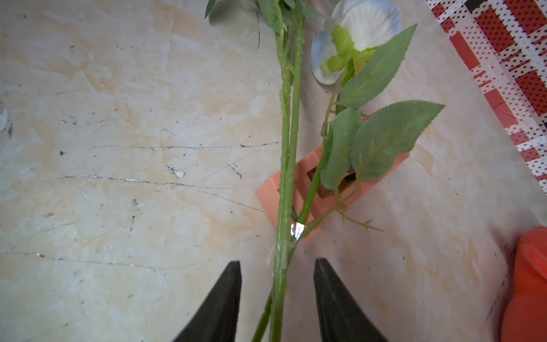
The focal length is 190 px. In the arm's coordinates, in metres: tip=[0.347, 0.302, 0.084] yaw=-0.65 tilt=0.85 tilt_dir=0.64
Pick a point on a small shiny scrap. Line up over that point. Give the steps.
Small shiny scrap: at (297, 230)
Going straight down, the gripper lands at: (250, 263)
Gap right in the picture ≈ 0.018 m
Gap up in the picture ≈ 0.023 m
Picture right, in the arm's axes = (cos(yaw), sin(yaw)) = (cos(-0.65), sin(-0.65)) = (0.796, -0.605)
Picture up, in the arm's axes = (-sin(yaw), cos(yaw)) = (0.605, 0.796)
Move = gap right * picture right + gap up * picture up = 0.018 * (0.796, -0.605) + 0.023 * (0.605, 0.796) = (0.028, 0.007) m
Target = tip + move = (0.347, 0.302) + (0.028, 0.007) = (0.375, 0.309) m
Length of the move = sqrt(0.028^2 + 0.007^2) = 0.029 m
Lined up already (within 0.02 m)? 0.029 >= 0.02, so no
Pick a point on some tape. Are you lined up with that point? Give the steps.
Tape: at (268, 193)
Going straight down, the gripper lands at: (250, 263)
Gap right in the picture ≈ 0.007 m
Gap up in the picture ≈ 0.049 m
Picture right, in the arm's axes = (cos(yaw), sin(yaw)) = (cos(-0.65), sin(-0.65)) = (0.796, -0.605)
Picture up, in the arm's axes = (-sin(yaw), cos(yaw)) = (0.605, 0.796)
Move = gap right * picture right + gap up * picture up = 0.007 * (0.796, -0.605) + 0.049 * (0.605, 0.796) = (0.035, 0.035) m
Target = tip + move = (0.347, 0.302) + (0.035, 0.035) = (0.382, 0.337) m
Length of the move = sqrt(0.035^2 + 0.035^2) = 0.049 m
Lined up (within 0.02 m)? 0.049 >= 0.02, so no
